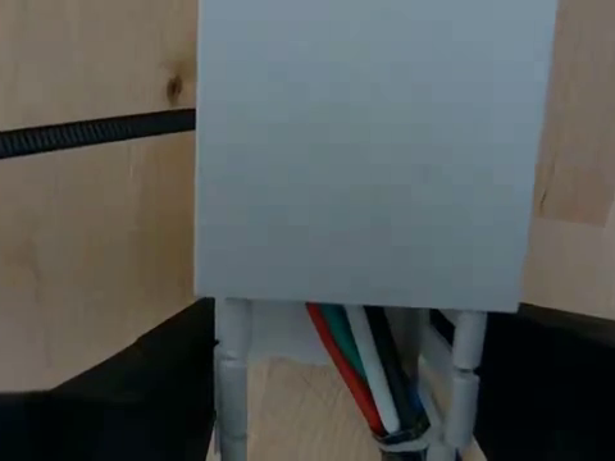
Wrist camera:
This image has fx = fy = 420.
* **the spot at (574, 209) distance to camera:** 0.120m.
* **farther target (the spot at (559, 331), the spot at (600, 274)):** The spot at (600, 274).
* **greater camera distance (the spot at (415, 277), the spot at (311, 332)):** The spot at (311, 332).
* **viewer distance to the spot at (341, 258):** 0.069m.
